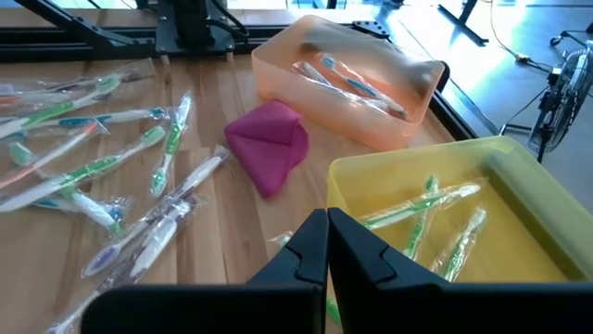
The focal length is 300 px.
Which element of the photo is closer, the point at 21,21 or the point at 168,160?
the point at 168,160

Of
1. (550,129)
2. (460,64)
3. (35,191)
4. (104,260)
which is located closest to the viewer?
(104,260)

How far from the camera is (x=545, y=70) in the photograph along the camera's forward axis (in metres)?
2.475

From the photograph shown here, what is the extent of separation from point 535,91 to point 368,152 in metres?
2.549

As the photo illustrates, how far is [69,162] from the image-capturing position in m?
0.344

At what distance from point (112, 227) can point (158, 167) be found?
8.8cm

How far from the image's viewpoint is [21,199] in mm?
294

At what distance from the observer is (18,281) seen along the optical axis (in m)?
0.262

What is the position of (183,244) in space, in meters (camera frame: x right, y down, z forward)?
(-0.120, 0.079, 0.302)

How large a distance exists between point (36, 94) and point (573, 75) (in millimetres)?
2014

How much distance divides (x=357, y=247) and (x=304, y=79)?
0.362 m

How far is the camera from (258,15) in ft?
2.101

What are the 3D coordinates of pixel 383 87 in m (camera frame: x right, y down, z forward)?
(0.139, -0.136, 0.518)

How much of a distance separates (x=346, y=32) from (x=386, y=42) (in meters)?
0.074

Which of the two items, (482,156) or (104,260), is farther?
(482,156)

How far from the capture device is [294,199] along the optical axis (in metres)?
0.353

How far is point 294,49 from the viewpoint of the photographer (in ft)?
1.743

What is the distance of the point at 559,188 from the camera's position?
1.083ft

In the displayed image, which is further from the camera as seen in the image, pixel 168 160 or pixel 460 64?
pixel 460 64

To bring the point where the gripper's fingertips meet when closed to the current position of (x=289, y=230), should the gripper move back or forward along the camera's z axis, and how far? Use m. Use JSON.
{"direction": "forward", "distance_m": 0.218}

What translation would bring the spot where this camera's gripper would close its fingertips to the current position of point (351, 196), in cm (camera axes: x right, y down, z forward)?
(4.7, 1.6, 24.4)

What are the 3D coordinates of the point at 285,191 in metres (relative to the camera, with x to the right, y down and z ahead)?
(-0.020, 0.030, 0.360)

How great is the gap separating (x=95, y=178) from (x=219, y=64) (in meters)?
0.272

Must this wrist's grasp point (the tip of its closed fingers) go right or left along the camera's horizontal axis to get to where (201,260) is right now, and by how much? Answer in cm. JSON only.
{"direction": "left", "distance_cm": 11.0}

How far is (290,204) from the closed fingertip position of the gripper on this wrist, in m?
0.242

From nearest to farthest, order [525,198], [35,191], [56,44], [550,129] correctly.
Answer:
[35,191] → [525,198] → [56,44] → [550,129]

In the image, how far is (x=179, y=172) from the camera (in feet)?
1.176
